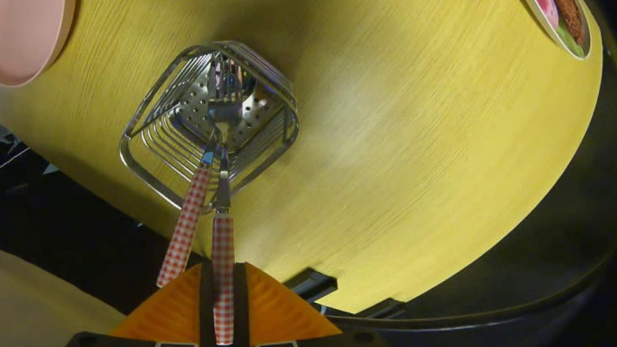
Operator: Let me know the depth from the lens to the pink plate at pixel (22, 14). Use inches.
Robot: about 5.3 inches
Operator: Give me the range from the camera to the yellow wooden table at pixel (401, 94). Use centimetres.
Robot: about 23.5 centimetres
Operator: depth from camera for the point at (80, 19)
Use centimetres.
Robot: about 16.6 centimetres
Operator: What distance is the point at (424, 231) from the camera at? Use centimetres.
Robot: about 32.4 centimetres
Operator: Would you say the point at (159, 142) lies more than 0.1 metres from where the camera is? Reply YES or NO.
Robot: YES
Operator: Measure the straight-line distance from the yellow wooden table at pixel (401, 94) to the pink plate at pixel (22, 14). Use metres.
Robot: about 0.416 metres
